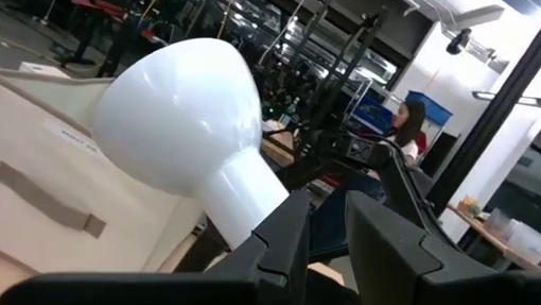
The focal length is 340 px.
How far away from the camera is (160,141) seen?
22.5 centimetres

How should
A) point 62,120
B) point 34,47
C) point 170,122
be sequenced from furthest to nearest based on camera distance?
1. point 34,47
2. point 62,120
3. point 170,122

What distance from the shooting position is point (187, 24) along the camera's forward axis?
485.1 cm

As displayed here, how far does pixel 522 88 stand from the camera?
65.3cm

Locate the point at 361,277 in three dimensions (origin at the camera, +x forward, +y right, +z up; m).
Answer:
(0.085, 0.023, -0.031)

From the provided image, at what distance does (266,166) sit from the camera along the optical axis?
260mm

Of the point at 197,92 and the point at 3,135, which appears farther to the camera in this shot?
the point at 3,135

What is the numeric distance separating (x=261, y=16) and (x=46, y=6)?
9.614 ft

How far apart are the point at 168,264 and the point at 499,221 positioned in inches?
134.23

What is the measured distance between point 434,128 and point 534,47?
15.699ft

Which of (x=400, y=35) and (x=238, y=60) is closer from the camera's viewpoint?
(x=238, y=60)

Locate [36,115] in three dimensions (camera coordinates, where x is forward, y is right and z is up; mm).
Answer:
(425, -279, 45)

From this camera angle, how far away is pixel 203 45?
0.234 m

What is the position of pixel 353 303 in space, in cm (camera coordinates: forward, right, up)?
(78.2, 19.2, -34.6)

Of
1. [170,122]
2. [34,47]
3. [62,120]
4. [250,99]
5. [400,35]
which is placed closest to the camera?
[170,122]

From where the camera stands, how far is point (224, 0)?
4837mm

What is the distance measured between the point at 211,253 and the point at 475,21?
5228mm

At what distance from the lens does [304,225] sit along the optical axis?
0.080 m

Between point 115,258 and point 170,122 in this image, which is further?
point 115,258

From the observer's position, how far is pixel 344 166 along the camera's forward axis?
0.552 meters

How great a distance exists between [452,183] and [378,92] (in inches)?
191.09

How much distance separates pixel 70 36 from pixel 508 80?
5.520 meters

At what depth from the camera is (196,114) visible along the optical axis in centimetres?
22.7
